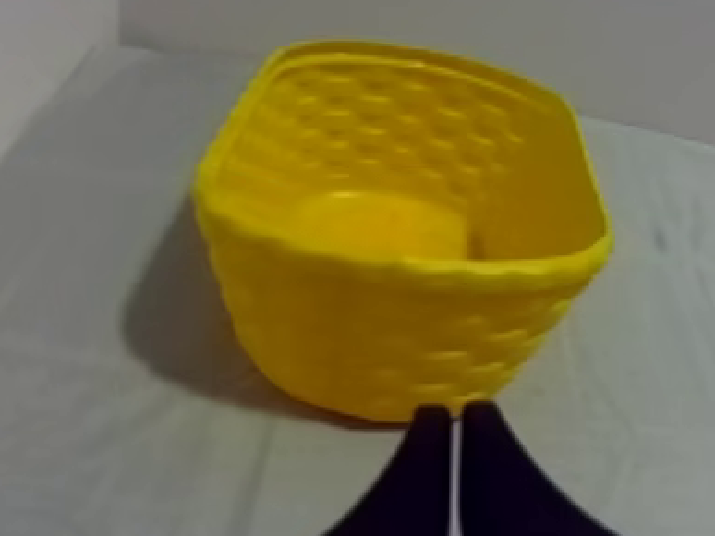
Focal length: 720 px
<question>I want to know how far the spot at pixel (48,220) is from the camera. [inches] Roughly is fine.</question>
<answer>18</answer>
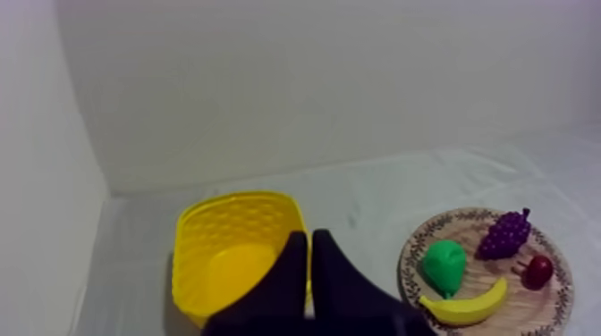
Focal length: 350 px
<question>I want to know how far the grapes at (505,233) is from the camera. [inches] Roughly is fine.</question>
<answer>20</answer>
